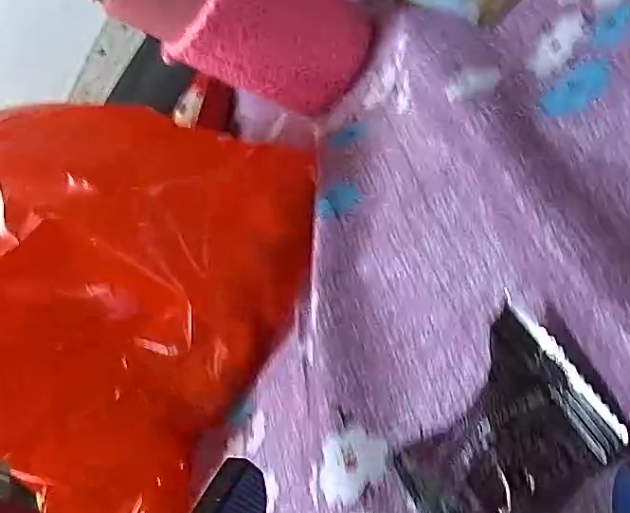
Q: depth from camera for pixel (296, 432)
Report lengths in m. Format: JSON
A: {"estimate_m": 0.218}
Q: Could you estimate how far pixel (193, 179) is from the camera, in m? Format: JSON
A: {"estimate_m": 0.249}
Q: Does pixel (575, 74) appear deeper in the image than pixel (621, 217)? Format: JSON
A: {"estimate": true}
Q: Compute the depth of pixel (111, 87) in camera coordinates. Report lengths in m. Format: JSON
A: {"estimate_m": 1.705}
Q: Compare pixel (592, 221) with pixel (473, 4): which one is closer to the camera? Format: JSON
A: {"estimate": "pixel (592, 221)"}
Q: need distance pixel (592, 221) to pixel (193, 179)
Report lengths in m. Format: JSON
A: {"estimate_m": 0.171}
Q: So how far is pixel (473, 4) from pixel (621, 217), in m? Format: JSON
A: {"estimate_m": 0.146}
